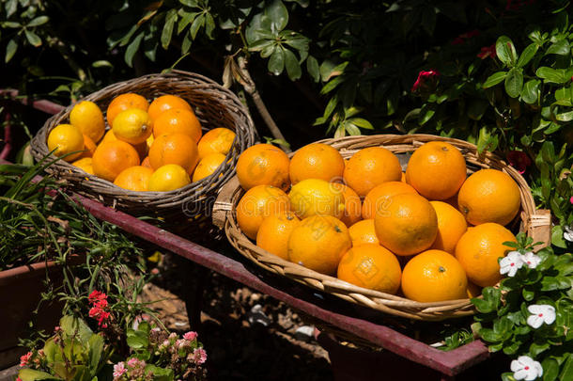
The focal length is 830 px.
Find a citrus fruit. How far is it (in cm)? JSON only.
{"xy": [406, 224], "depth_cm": 97.3}
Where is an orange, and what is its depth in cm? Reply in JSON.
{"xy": [434, 277], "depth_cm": 94.7}
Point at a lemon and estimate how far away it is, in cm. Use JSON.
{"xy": [316, 198], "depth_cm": 105.7}
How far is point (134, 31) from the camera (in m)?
1.56
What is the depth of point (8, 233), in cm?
113.5
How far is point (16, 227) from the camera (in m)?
1.16
